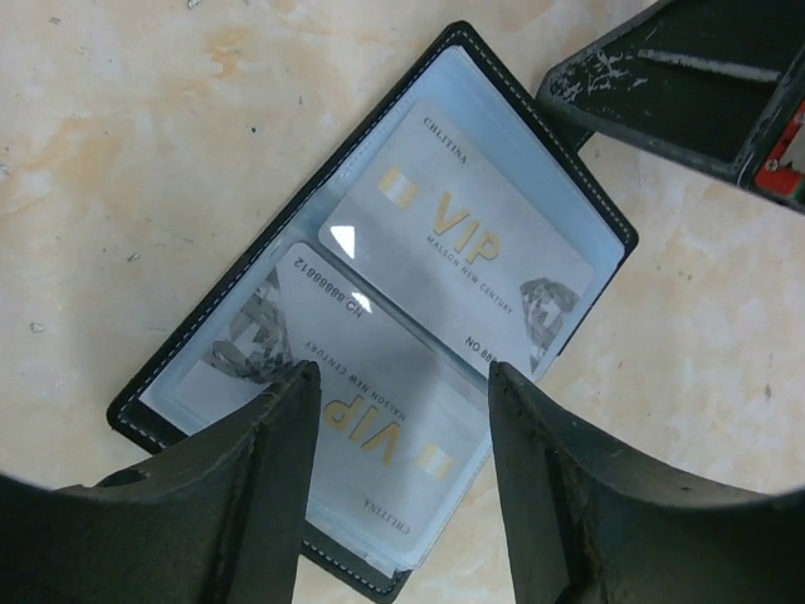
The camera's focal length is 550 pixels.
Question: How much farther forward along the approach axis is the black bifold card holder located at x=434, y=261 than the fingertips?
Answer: Looks like 3.6 cm.

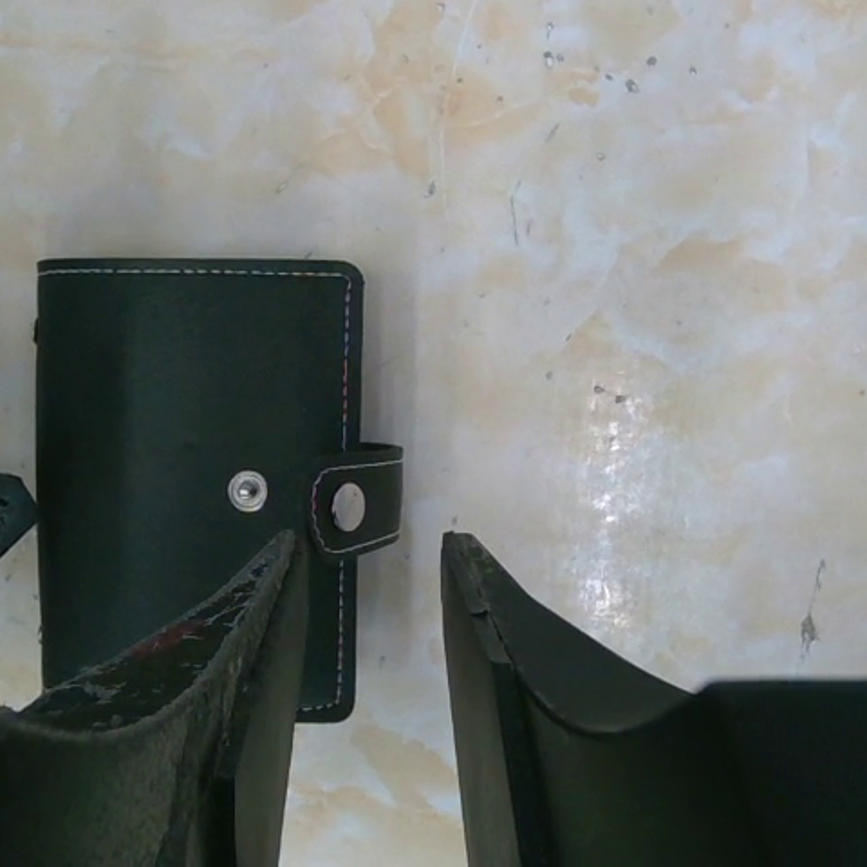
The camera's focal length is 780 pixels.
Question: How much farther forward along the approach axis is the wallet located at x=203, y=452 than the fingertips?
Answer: Looks like 3.0 cm.

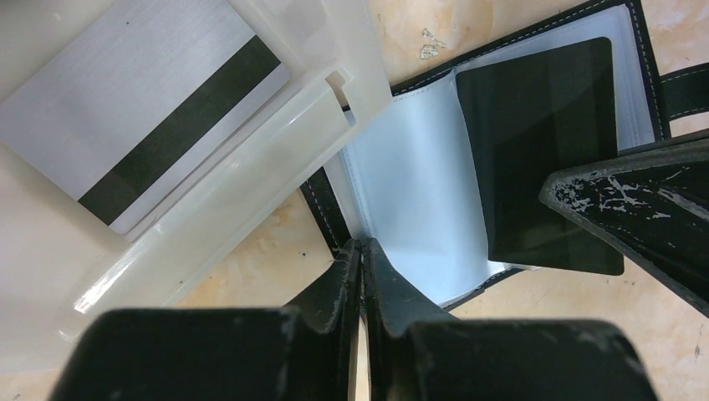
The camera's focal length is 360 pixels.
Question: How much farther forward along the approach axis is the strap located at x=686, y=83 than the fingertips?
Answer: Looks like 5.9 cm.

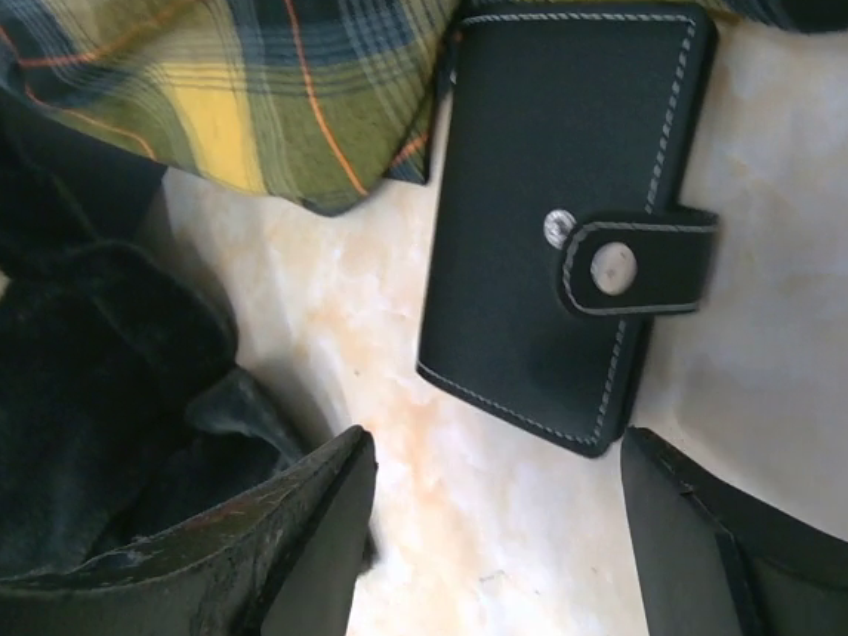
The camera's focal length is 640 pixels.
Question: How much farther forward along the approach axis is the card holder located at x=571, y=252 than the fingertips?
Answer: Looks like 0.9 cm.

